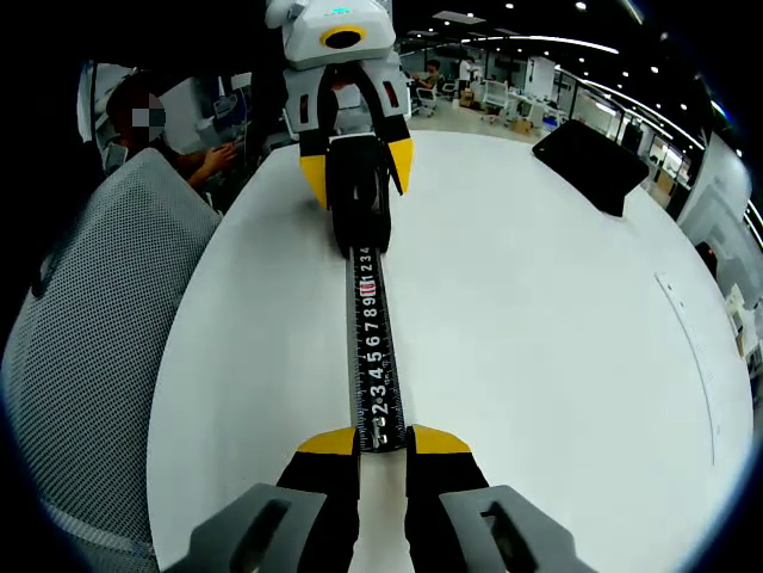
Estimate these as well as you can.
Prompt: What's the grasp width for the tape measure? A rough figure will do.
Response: 24 millimetres

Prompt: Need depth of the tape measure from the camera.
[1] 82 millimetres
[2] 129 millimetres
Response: 2

